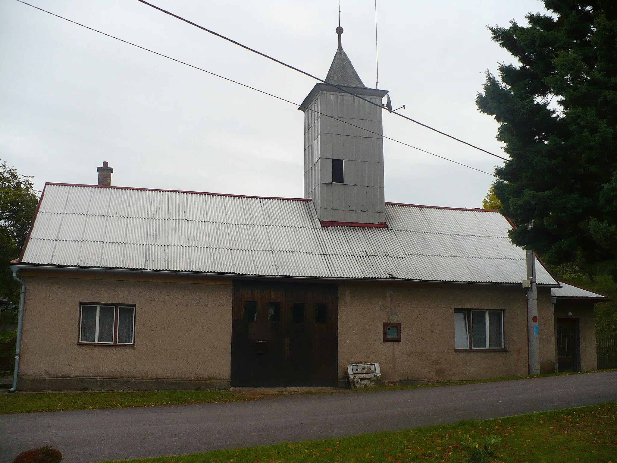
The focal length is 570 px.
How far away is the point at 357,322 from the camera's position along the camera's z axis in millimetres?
16266

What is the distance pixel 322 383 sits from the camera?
15.9 meters

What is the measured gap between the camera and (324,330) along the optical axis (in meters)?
16.0

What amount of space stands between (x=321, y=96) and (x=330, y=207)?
13.3ft

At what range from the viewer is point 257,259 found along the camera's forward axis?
52.9 feet

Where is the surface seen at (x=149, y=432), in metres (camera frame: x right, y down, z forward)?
(-2.66, 3.35, 9.49)

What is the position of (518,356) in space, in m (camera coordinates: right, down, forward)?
(6.58, 3.89, 17.78)

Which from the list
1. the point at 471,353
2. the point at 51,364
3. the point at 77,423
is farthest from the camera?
the point at 471,353

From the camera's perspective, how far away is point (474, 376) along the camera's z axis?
56.4 feet

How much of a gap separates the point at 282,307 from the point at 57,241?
633cm

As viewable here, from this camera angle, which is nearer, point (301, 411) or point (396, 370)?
point (301, 411)

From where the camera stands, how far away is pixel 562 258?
32.9 feet

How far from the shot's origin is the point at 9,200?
35094 millimetres

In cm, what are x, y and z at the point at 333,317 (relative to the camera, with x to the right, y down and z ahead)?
(72, 244, 1614)

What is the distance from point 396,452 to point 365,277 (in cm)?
817

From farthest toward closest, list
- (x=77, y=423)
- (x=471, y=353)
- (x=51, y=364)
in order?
(x=471, y=353)
(x=51, y=364)
(x=77, y=423)

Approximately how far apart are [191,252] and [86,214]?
3605 millimetres

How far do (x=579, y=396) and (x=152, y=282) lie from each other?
35.0ft

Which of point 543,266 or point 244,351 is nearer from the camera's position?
point 244,351

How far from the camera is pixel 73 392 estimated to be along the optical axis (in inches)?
559

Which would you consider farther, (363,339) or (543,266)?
(543,266)

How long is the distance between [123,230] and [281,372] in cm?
610

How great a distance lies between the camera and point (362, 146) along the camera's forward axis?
2023 cm
